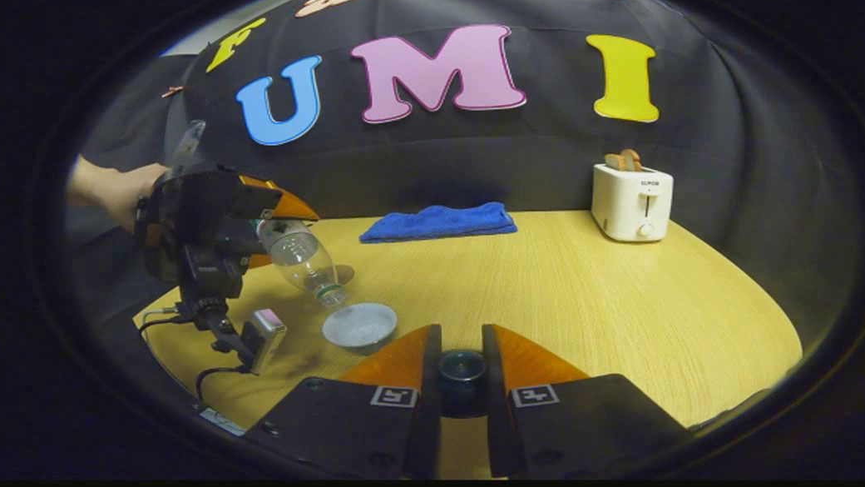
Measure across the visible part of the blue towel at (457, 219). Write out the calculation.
Actual size ≈ 33.4 cm
Opposite edges: (371, 226), (509, 216)
Size in pixels = √((509 - 371)² + (226 - 216)²) = 138 px
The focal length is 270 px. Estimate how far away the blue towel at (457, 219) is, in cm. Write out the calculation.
Depth = focal length × actual size / size in pixels = 270 × 33.4 / 138 = 65.3 cm
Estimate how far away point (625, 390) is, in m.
0.059
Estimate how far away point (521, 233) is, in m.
0.544
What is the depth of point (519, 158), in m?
0.581
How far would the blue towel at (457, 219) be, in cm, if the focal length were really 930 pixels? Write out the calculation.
Depth = focal length × actual size / size in pixels = 930 × 33.4 / 138 = 225.1 cm
